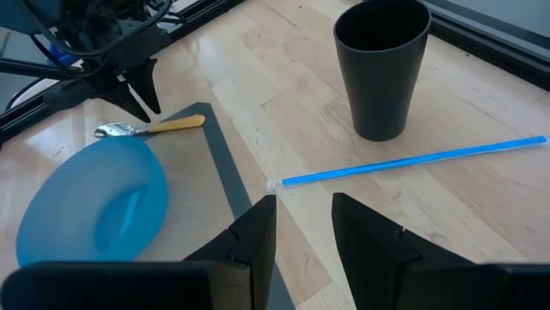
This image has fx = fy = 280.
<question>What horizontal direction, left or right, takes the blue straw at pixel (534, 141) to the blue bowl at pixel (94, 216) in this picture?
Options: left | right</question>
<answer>left</answer>
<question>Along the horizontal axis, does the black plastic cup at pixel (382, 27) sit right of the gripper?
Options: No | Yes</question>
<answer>Yes</answer>
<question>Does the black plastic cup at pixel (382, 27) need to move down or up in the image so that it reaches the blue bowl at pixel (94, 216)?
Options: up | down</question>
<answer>down</answer>
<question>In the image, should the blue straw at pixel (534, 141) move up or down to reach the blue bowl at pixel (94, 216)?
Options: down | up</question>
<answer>down</answer>
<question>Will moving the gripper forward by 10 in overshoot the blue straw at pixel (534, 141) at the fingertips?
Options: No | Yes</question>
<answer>Yes</answer>
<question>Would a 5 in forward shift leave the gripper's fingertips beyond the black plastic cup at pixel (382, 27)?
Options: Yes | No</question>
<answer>No</answer>
